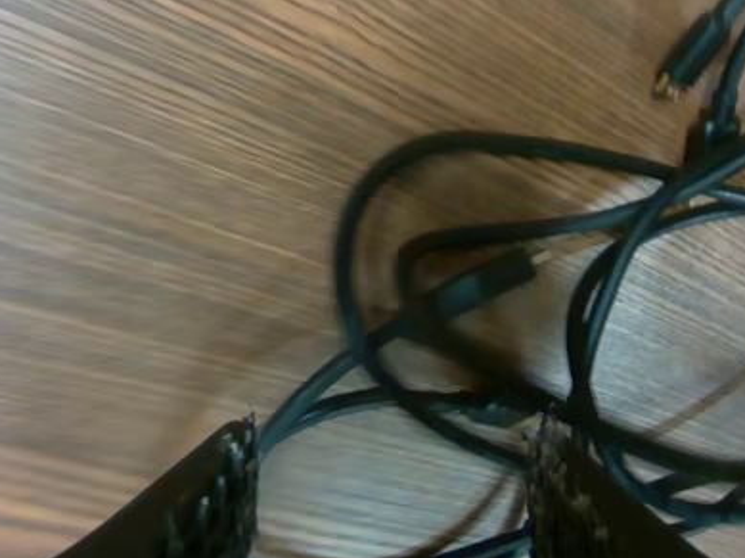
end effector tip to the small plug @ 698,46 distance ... 17.0 cm
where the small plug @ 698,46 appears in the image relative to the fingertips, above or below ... above
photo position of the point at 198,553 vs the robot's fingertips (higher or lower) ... lower
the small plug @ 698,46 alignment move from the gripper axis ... 9.6 cm to the right, 4.0 cm up
